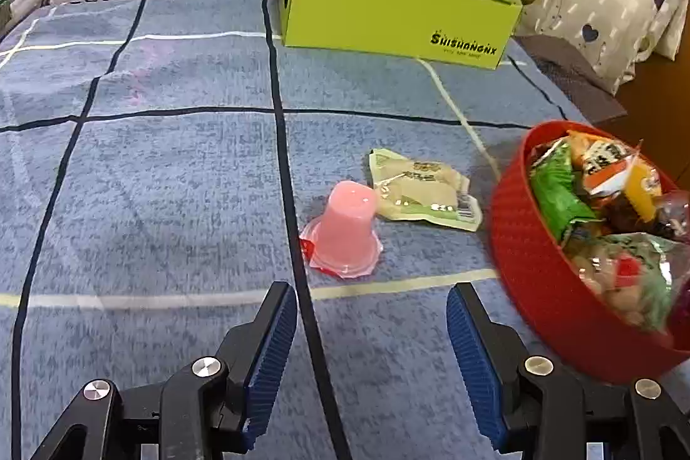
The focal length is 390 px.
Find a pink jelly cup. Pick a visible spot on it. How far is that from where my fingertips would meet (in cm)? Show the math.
Where the fingertips would meet: pixel (366, 294), depth ≈ 13.1 cm
Pink jelly cup: pixel (344, 242), depth ≈ 20.1 cm
Ahead = object depth - fingertip depth = 20.1 - 13.1 = 7.0 cm
Right of the fingertips ≈ -1.2 cm
Down from the fingertips ≈ -1.0 cm
Straight-line distance = √(ahead² + right² + down²) = √(7.0² + (-1.2)² + (-1.0)²) = 7.2 cm
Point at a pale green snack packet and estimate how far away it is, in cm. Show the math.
Pixel: (414, 191)
Edges: (372, 182), (472, 196)
Size in pixels = √((472 - 372)² + (196 - 182)²) = 101 px
Physical size ≈ 6.9 cm
Distance from the camera = focal length × physical size / size in pixels = 390 × 6.9 / 101 = 26.6 cm
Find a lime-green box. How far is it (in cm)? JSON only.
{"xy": [337, 4], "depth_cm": 35.8}
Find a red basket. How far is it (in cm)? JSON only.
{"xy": [570, 318], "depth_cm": 18.2}
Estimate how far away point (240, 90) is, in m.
0.304
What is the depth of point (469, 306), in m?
0.102
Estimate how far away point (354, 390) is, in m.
0.167
